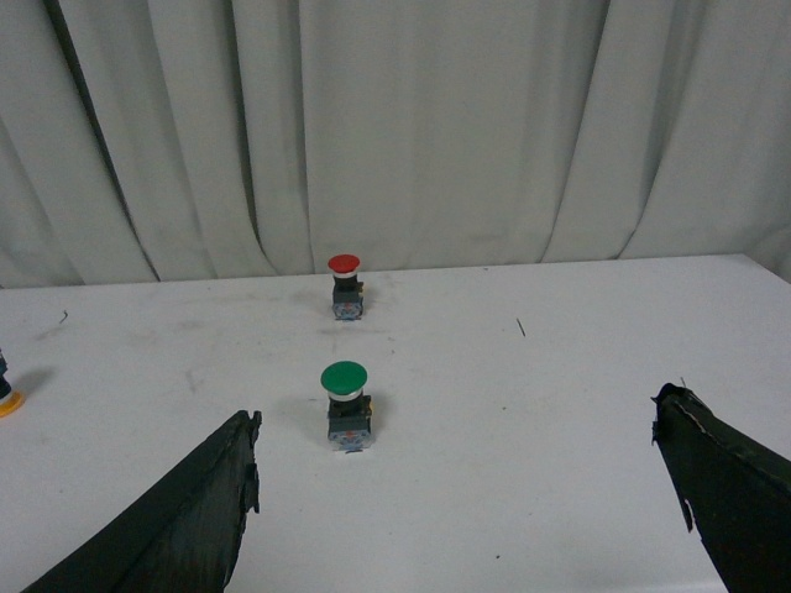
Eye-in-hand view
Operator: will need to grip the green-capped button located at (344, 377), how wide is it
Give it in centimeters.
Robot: around 3.7 cm
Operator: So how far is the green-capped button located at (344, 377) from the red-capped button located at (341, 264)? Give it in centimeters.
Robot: around 21.0 cm
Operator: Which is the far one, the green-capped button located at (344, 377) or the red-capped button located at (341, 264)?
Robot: the red-capped button
